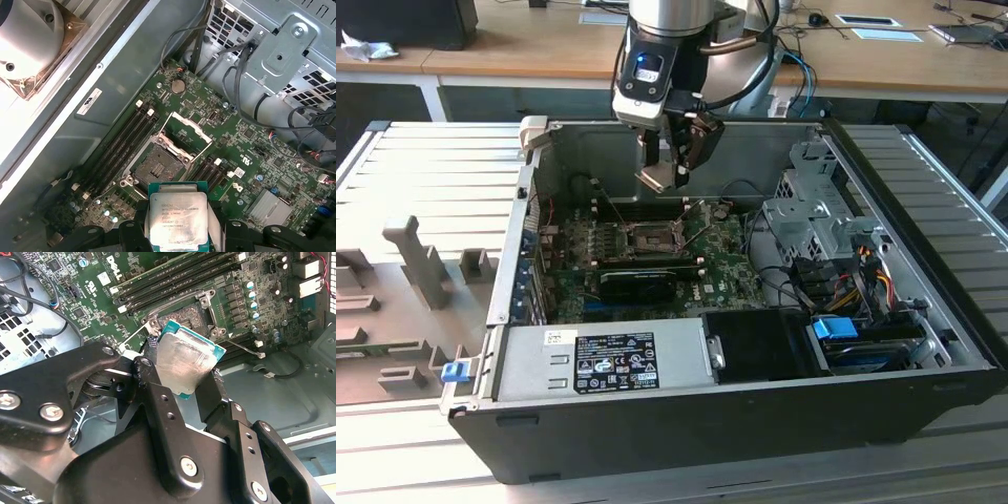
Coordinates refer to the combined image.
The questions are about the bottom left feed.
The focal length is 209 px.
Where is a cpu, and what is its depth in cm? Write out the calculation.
Location: (184, 359)
Opposite edges: (157, 347), (205, 374)
Size in the image = sqrt((205 - 157)^2 + (374 - 347)^2) = 55 px
True size ≈ 4.0 cm
Depth = focal length * true size / size in the image = 209 * 4.0 / 55 = 15.2 cm
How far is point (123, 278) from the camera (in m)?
0.25
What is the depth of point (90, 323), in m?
0.28
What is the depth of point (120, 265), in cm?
24.3
